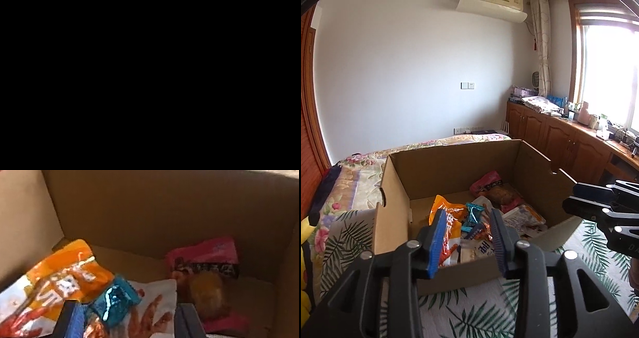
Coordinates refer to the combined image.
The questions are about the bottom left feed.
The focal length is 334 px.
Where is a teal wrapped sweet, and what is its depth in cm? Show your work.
Position in the image: (115, 301)
Edge pixels: (103, 291), (127, 314)
Size in pixels = sqrt((127 - 103)**2 + (314 - 291)**2) = 33 px
True size ~ 3.0 cm
Depth = focal length * true size / size in pixels = 334 * 3.0 / 33 = 30.4 cm
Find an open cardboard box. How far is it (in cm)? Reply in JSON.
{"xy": [180, 201], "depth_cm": 33.1}
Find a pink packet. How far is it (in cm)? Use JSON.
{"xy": [204, 258], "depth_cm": 32.3}
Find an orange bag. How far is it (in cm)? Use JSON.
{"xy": [61, 279], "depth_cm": 30.2}
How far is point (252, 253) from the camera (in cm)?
32.2
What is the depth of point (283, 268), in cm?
29.9
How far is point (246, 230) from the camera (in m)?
0.31
